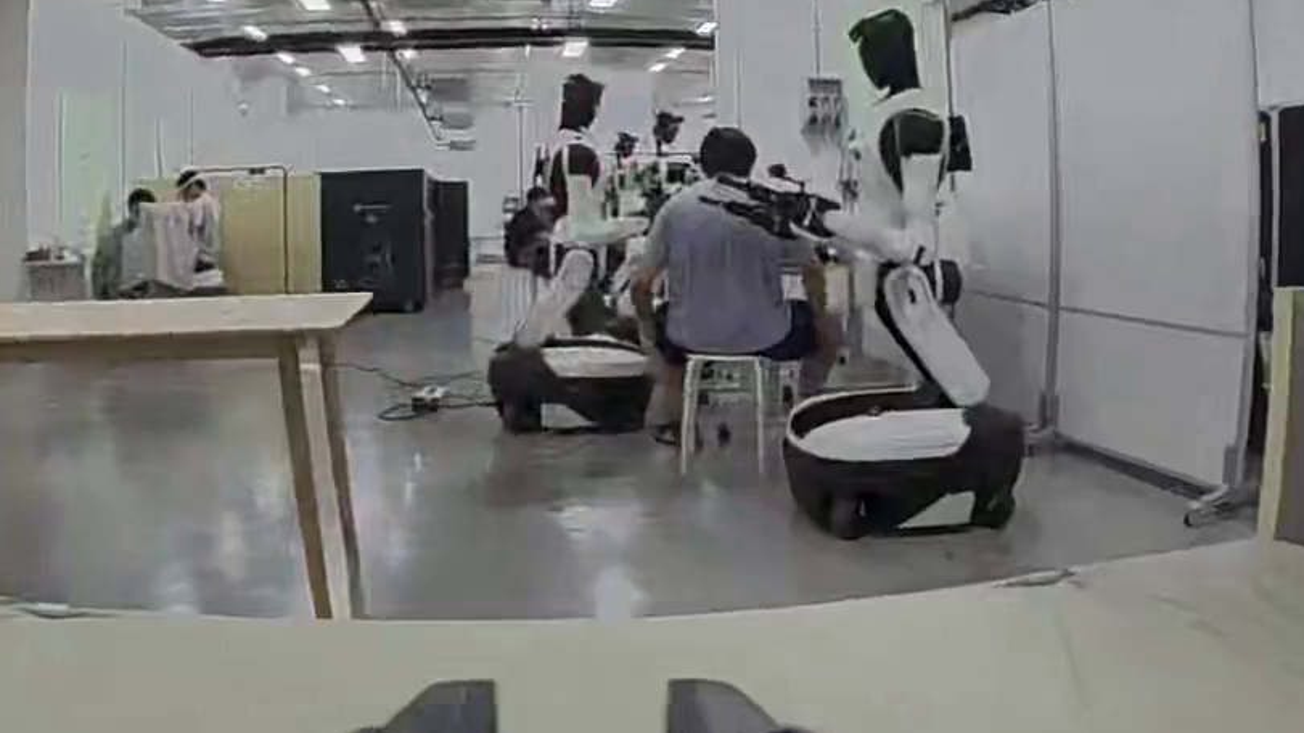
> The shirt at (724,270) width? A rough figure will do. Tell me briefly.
The breadth of the shirt at (724,270) is about 43 cm.
